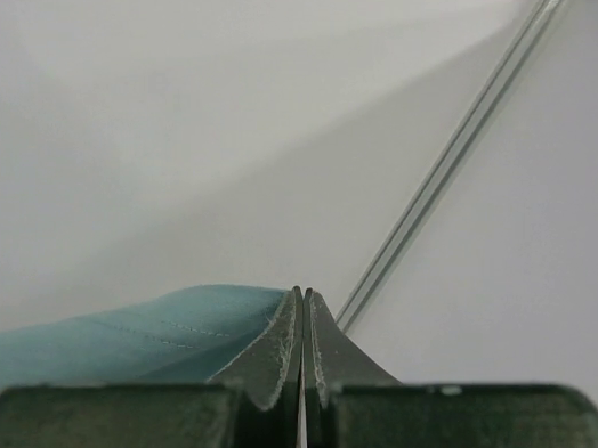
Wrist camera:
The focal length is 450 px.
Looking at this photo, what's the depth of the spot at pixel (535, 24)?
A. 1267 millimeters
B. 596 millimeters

B.

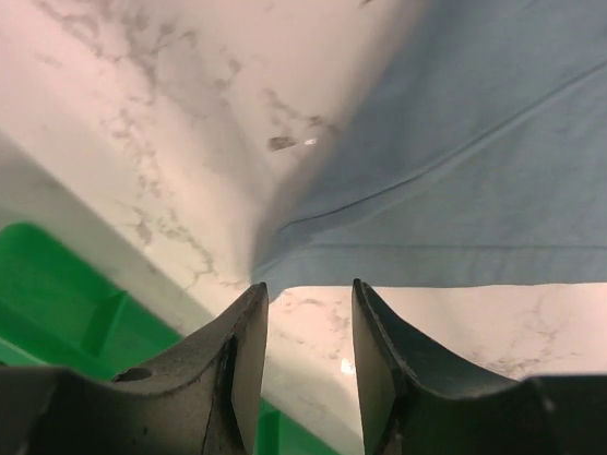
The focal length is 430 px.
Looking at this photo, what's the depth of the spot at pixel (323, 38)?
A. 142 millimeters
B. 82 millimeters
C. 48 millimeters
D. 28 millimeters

A.

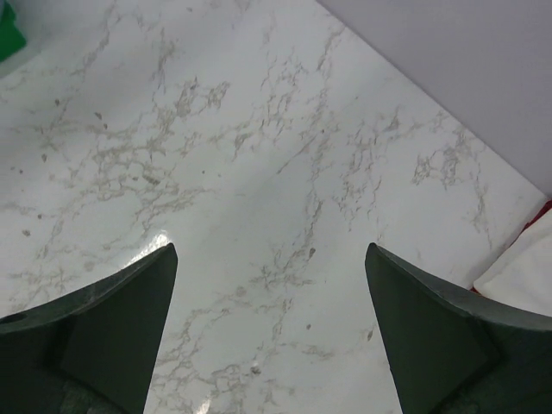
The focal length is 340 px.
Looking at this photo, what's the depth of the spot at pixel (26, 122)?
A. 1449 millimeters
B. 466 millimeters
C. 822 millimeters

B.

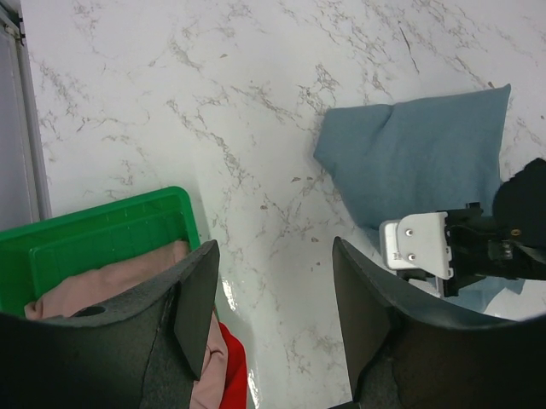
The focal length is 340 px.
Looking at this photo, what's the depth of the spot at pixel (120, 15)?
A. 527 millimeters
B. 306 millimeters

A.

